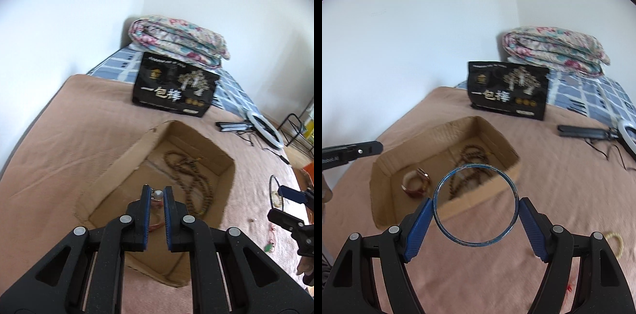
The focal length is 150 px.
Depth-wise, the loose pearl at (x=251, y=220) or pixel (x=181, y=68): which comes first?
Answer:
The loose pearl at (x=251, y=220)
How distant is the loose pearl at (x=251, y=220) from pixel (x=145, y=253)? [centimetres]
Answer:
25.1 centimetres
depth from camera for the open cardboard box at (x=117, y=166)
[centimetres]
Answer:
21.3 centimetres
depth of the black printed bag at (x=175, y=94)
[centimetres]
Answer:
38.5 centimetres
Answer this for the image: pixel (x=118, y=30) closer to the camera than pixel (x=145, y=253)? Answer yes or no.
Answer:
No
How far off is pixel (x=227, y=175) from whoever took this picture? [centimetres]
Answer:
27.6 centimetres
